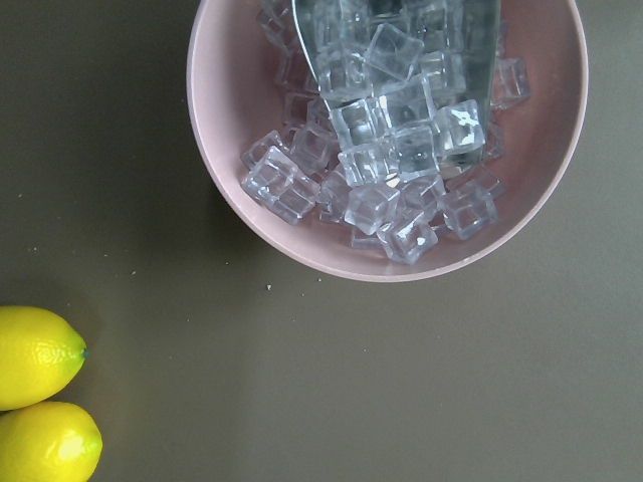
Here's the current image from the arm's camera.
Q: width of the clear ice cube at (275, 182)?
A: Approximately 3 cm
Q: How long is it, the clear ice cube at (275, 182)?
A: Approximately 4 cm
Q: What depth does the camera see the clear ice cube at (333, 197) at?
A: Approximately 27 cm
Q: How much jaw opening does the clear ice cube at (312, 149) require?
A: Approximately 3 cm
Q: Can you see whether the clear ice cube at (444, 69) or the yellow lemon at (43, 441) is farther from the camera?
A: The yellow lemon
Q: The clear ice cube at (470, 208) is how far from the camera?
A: Approximately 26 cm
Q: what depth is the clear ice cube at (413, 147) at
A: Approximately 24 cm
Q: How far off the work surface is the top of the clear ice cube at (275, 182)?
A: Approximately 7 cm
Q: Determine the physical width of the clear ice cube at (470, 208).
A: Approximately 3 cm
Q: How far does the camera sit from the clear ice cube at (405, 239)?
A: Approximately 25 cm
